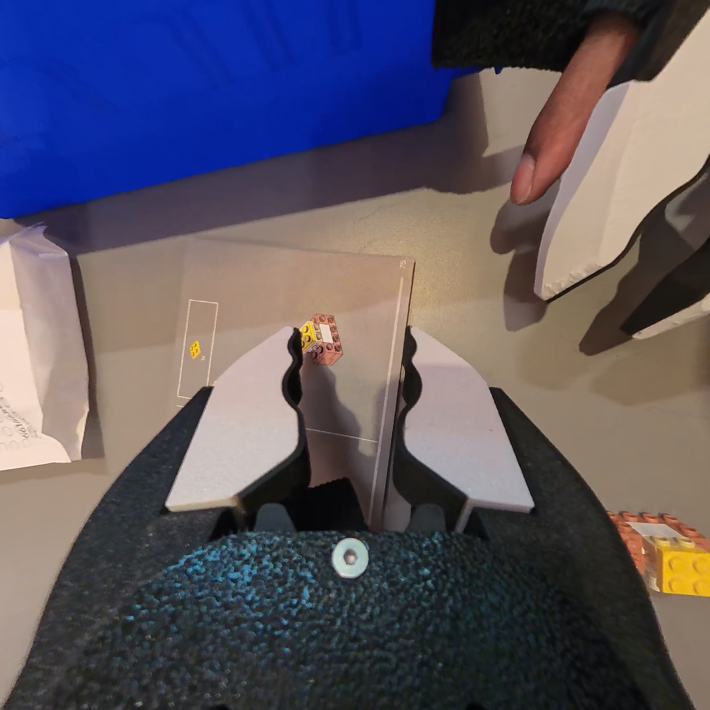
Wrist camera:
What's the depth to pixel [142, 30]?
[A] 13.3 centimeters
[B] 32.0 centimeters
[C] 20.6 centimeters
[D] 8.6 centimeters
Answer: [D] 8.6 centimeters
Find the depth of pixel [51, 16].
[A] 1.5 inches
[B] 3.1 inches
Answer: [B] 3.1 inches
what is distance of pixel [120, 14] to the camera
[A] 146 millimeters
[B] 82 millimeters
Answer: [B] 82 millimeters
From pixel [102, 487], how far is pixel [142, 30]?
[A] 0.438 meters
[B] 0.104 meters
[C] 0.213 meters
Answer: [C] 0.213 meters
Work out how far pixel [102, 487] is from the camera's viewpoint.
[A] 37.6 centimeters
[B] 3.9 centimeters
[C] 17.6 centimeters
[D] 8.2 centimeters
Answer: [C] 17.6 centimeters
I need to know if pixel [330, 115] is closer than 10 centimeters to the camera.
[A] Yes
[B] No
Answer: [B] No
